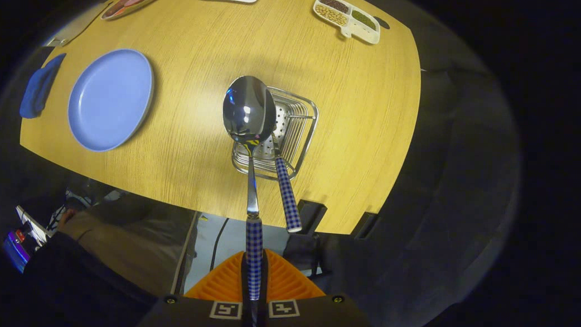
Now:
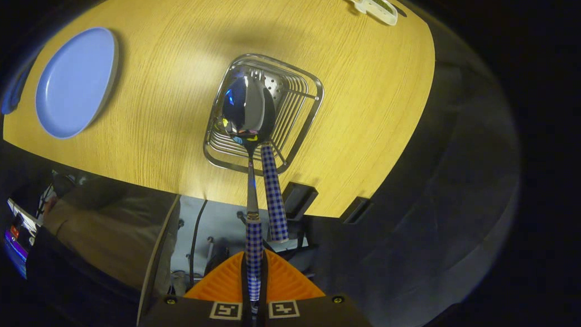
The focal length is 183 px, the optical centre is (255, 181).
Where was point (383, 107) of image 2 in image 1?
[377, 125]
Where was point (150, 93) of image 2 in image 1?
[180, 120]
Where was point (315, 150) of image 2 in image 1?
[321, 168]
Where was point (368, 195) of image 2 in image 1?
[376, 210]
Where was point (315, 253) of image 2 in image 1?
[330, 278]
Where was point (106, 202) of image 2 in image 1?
[128, 220]
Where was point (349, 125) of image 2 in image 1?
[349, 144]
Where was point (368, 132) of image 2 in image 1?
[367, 149]
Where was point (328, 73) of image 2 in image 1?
[325, 100]
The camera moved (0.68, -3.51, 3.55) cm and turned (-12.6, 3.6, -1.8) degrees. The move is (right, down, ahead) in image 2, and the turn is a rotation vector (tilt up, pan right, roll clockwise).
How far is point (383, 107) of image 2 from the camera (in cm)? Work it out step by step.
In image 1: (377, 125)
Lens distortion: too large to triangulate
Depth ≈ 23.2 cm
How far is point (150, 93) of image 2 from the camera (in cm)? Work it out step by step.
In image 1: (180, 120)
Lens distortion: too large to triangulate
Depth ≈ 18.0 cm
